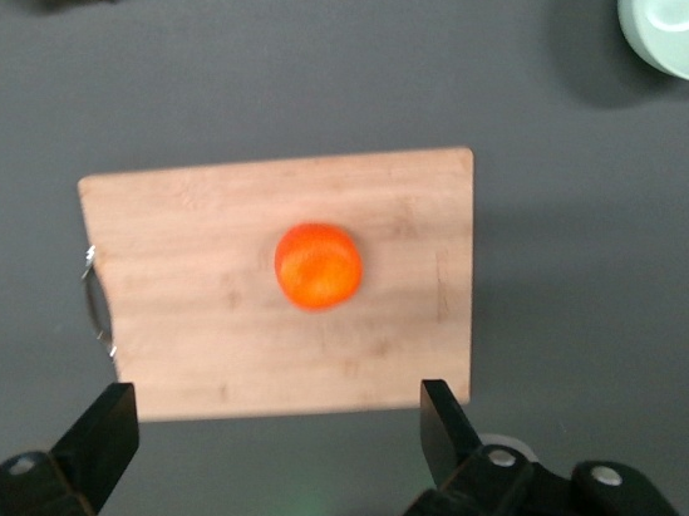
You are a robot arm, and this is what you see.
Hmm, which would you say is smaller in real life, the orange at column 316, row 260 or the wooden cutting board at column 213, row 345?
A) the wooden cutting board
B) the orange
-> B) the orange
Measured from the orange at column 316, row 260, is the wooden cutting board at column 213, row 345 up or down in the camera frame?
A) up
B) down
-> B) down
